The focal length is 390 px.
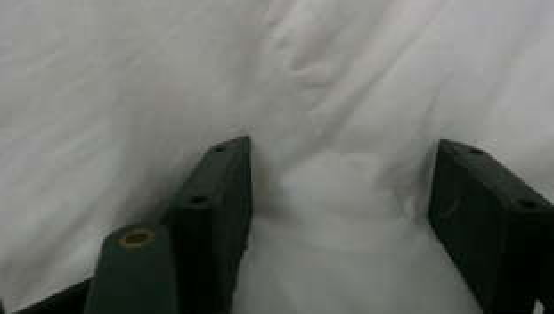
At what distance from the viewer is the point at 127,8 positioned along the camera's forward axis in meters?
0.146

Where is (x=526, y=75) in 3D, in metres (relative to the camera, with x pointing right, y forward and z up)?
(0.074, 0.110, 0.024)

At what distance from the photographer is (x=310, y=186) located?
0.104 m

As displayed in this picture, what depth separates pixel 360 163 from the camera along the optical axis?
106 mm

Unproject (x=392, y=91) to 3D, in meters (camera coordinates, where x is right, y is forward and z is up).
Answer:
(0.033, 0.109, 0.019)

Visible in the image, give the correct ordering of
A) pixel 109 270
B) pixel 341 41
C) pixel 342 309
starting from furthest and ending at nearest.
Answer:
pixel 341 41 → pixel 342 309 → pixel 109 270

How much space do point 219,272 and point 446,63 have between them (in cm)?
8.5

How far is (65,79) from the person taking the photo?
134 millimetres

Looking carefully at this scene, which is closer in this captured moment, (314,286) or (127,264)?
(127,264)

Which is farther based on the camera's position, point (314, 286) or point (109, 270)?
point (314, 286)

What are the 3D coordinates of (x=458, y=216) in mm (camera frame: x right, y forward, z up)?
(40, 83, -13)

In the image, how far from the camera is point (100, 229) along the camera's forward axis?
10.4 cm

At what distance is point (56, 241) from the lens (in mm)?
102

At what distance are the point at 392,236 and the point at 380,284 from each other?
12 mm

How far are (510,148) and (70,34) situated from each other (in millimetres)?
153

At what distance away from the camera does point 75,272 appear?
0.100 meters

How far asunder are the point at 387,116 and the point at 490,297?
0.053 meters

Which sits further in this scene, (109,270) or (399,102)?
(399,102)

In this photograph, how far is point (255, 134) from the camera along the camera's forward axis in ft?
0.378

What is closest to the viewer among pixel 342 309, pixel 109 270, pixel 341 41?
pixel 109 270

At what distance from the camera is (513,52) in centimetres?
11.2
